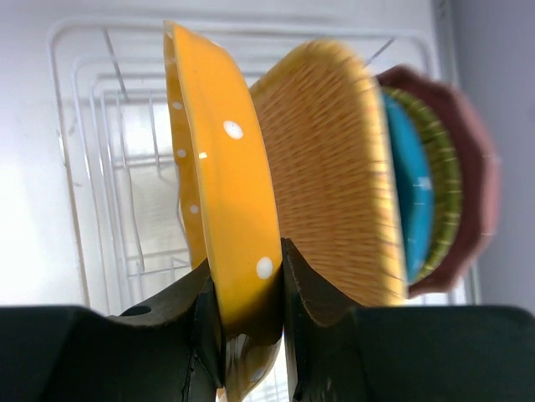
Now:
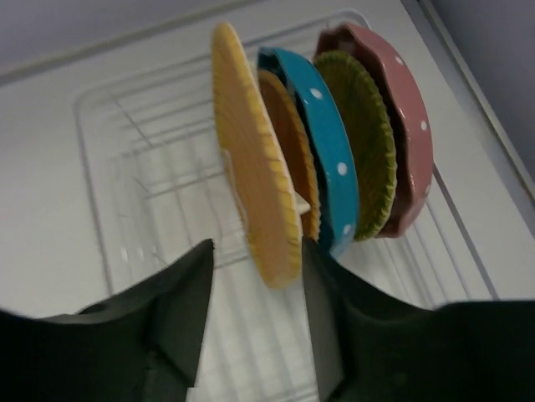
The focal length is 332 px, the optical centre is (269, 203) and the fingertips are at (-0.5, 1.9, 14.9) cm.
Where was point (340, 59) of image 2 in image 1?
[422, 115]
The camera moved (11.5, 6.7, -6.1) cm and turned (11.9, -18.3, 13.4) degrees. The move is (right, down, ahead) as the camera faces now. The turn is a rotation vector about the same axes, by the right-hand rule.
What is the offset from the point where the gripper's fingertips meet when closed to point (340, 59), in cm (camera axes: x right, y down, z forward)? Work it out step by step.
In image 1: (422, 115)
Lens distortion: small
Without the rotation = (422, 115) rotated by (-11.9, 18.3, -13.4) degrees = (542, 123)
Parallax in x = 542 − 340 = 202 px
Pixels from centre = 542 − 269 = 273 px
Depth = (focal length × move right − pixels from centre × move ahead) ÷ parallax = (332 × 11.5 − 273 × (-6.1)) ÷ 202 = (3818 − (-1665.3)) ÷ 202 = 5483.3 ÷ 202 = 27.1 cm
Right of the camera = (x − centre x) × depth ÷ focal length = (340 − 269) × 27.1 ÷ 332 = 5.8 cm
Down from the camera = (y − centre y) × depth ÷ focal length = (59 − 203) × 27.1 ÷ 332 = -11.8 cm
From the fingertips = (right, down, depth) − fingertips = (5.8, -11.8, 27.1) − (-0.5, 1.9, 14.9) = (6.3, -13.7, 12.2) cm
Between the fingers? no
